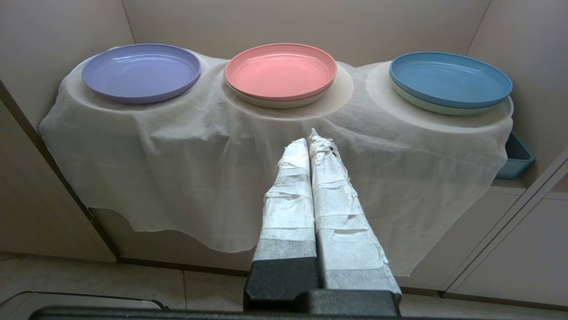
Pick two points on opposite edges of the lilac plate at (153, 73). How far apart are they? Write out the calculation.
Actual size ≈ 19.5 cm
Endpoints: (82, 73), (199, 73)
Apparent size = 199 - 82 = 117 px
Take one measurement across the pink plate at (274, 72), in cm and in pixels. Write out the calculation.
Actual size ≈ 19.7 cm
Endpoints: (225, 72), (336, 72)
Apparent size = 336 - 225 = 111 px
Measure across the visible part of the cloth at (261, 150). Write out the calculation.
Actual size ≈ 74.5 cm
Endpoints: (41, 121), (491, 182)
Apparent size = √((491 - 41)² + (182 - 121)²) = 454 px
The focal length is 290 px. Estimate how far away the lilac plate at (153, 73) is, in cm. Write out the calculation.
Depth = focal length · actual size / apparent size = 290 · 19.5 / 117 = 48.3 cm
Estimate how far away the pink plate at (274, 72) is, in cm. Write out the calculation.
Depth = focal length · actual size / apparent size = 290 · 19.7 / 111 = 51.5 cm
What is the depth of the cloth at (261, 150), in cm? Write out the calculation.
Depth = focal length · actual size / apparent size = 290 · 74.5 / 454 = 47.6 cm
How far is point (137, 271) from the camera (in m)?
0.761
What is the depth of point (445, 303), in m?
0.728
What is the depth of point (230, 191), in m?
0.490
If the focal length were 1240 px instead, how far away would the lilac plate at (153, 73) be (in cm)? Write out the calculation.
Depth = focal length · actual size / apparent size = 1240 · 19.5 / 117 = 206.7 cm
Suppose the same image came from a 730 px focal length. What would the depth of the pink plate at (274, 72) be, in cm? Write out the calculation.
Depth = focal length · actual size / apparent size = 730 · 19.7 / 111 = 129.6 cm
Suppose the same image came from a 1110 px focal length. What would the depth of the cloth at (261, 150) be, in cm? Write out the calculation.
Depth = focal length · actual size / apparent size = 1110 · 74.5 / 454 = 182.1 cm
